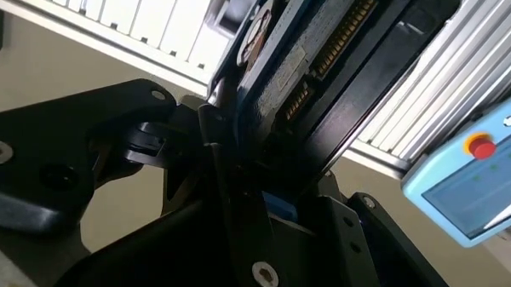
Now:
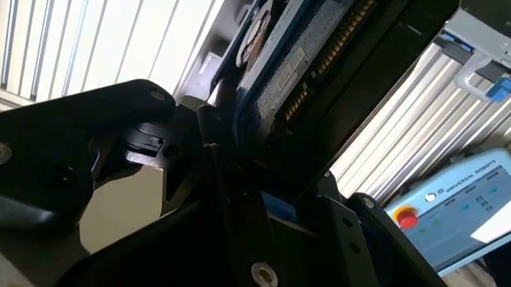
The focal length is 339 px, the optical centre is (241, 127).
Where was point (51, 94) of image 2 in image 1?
out of view
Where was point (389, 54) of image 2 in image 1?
moved
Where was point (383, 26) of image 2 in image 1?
moved
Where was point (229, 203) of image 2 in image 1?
on the gripper
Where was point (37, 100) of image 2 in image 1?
out of view
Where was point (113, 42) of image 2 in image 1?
out of view
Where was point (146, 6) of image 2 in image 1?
out of view
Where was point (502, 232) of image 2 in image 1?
out of view
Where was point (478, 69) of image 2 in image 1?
out of view
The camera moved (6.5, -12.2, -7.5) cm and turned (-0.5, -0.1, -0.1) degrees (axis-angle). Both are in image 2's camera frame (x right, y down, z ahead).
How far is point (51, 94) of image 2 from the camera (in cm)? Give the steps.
In image 1: out of view, so can't triangulate
Estimated depth ≈ 48.2 cm
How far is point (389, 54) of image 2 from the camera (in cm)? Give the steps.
In image 1: it moved, so can't triangulate
Estimated depth ≈ 8.9 cm
